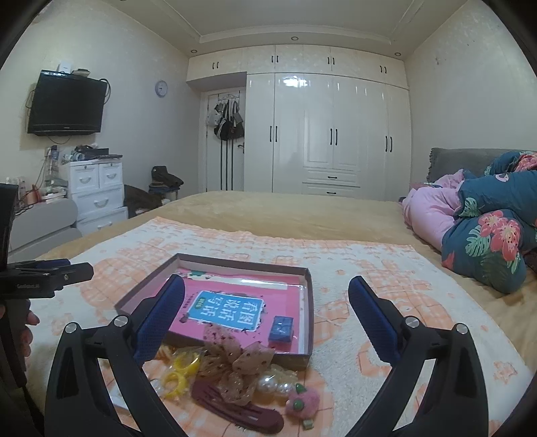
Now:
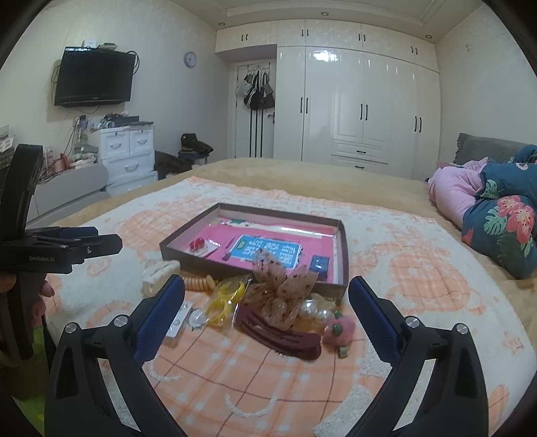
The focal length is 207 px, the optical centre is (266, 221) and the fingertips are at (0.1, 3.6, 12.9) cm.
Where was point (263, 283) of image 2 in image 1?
[217, 357]
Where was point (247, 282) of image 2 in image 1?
[202, 354]
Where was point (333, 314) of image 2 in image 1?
[294, 388]
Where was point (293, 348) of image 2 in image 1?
[252, 424]
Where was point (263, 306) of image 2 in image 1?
[220, 379]
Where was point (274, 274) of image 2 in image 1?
[228, 349]
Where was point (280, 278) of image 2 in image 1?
[234, 353]
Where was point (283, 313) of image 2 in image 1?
[240, 389]
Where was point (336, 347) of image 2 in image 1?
[300, 419]
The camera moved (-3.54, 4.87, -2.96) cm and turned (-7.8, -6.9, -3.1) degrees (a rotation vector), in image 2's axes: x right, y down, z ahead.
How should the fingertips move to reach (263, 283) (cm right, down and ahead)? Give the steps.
Match in image 1: (217, 357)
Lens distortion: too large to triangulate
Depth by eye: about 25.0 cm
Right of the camera: about -0.4 cm
Down from the camera: about 7.8 cm
Offset = (right, down, depth) - fingertips = (-0.4, 7.8, 25.0) - (0.1, 3.6, 12.9) = (-0.5, 4.2, 12.1) cm
Between the fingers? no
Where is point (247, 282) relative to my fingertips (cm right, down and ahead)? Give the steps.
Match in image 1: (202, 354)
Lens distortion: too large to triangulate
Depth by eye: about 25.9 cm
Right of the camera: about -2.5 cm
Down from the camera: about 8.0 cm
Offset = (right, down, depth) - fingertips = (-2.5, 8.0, 25.9) - (0.1, 3.6, 12.9) = (-2.6, 4.4, 13.0) cm
Between the fingers? no
